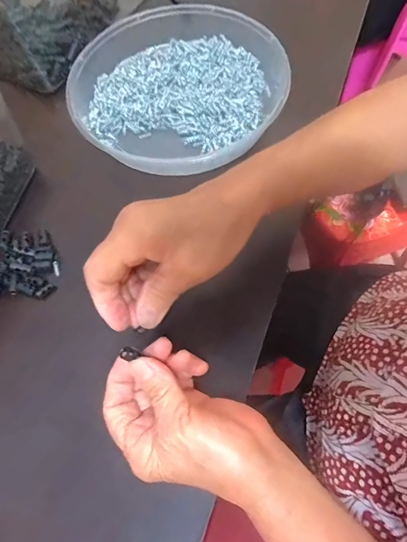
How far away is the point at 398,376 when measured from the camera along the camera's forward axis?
0.937 ft

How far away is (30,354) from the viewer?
38.1cm

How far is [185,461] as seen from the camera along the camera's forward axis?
0.199m

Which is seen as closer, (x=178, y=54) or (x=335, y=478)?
(x=335, y=478)

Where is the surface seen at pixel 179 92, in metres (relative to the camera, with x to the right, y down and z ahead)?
(-0.026, -0.205, 0.430)

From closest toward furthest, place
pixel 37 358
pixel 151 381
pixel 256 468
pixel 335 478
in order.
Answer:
pixel 256 468, pixel 151 381, pixel 335 478, pixel 37 358

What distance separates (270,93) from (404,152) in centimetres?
20.1

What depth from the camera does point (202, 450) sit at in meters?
0.201

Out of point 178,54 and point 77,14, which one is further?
point 77,14

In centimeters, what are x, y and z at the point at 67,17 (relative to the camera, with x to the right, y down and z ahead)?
(-17.8, -33.3, 50.8)

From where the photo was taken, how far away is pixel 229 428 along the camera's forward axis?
211mm

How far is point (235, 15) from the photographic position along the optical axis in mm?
437

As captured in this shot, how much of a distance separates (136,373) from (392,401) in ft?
0.705

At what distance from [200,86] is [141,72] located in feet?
0.271

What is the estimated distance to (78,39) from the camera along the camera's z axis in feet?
1.578

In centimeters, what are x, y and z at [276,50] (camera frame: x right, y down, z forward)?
(8.3, -24.7, 41.7)

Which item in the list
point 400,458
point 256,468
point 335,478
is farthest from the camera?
point 335,478

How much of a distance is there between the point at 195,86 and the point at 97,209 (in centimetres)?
18.4

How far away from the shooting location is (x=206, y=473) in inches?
7.82

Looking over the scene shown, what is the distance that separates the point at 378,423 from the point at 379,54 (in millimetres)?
1068

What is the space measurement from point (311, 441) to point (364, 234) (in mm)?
440

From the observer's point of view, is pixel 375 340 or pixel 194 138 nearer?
pixel 375 340

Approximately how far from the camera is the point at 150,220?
20.4 cm
